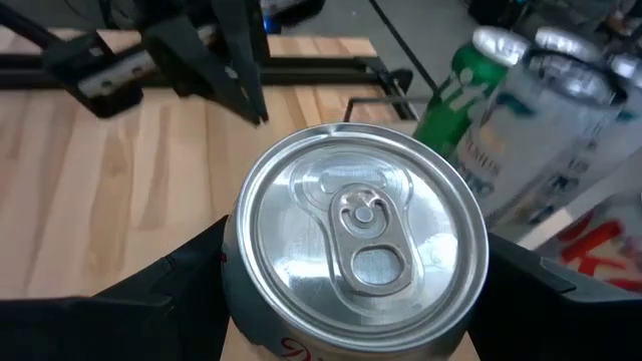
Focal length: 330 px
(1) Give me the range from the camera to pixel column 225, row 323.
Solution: 86 millimeters
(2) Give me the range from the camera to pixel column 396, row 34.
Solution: 2598 millimeters
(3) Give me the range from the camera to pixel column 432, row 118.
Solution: 300 millimeters
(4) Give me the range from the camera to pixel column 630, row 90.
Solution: 176 millimeters
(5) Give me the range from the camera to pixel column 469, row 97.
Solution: 259 millimeters
